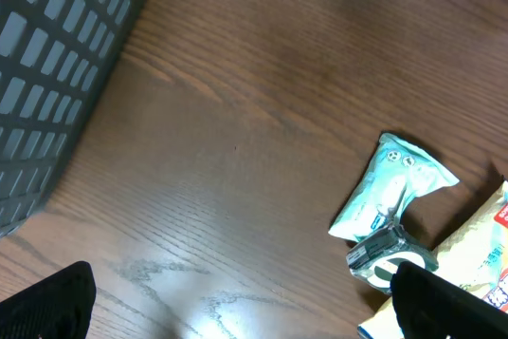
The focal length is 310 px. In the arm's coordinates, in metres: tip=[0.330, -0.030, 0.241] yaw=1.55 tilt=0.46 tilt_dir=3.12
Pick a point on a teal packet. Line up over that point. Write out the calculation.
Teal packet: pixel (405, 175)
Spot straight below the gripper: (238, 203)
Offset right in the image ≈ 0.168 m
Offset up in the image ≈ 0.033 m
Image right, in the arm's axes = (cos(yaw), sin(yaw)) = (cos(1.55), sin(1.55)) = (0.021, 1.000)
Image up, in the arm's axes = (-sin(yaw), cos(yaw)) = (-1.000, 0.021)
Move = offset right × image right + offset up × image up = 0.168 × (0.021, 1.000) + 0.033 × (-1.000, 0.021) = (-0.029, 0.169) m
Target = tip + move = (0.330, -0.030) + (-0.029, 0.169) = (0.301, 0.139) m
Length of the move = √((-0.029)² + 0.169²) = 0.171 m
Already lined up (within 0.02 m)? 0.171 ≥ 0.02, so no
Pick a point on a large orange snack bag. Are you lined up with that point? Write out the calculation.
Large orange snack bag: pixel (487, 255)
Spot straight below the gripper: (238, 203)
Offset right in the image ≈ 0.237 m
Offset up in the image ≈ -0.043 m
Image right, in the arm's axes = (cos(yaw), sin(yaw)) = (cos(1.55), sin(1.55)) = (0.021, 1.000)
Image up, in the arm's axes = (-sin(yaw), cos(yaw)) = (-1.000, 0.021)
Move = offset right × image right + offset up × image up = 0.237 × (0.021, 1.000) + (-0.043) × (-1.000, 0.021) = (0.048, 0.236) m
Target = tip + move = (0.330, -0.030) + (0.048, 0.236) = (0.378, 0.206) m
Length of the move = √(0.048² + 0.236²) = 0.241 m
Lined up (within 0.02 m)? 0.241 ≥ 0.02, so no
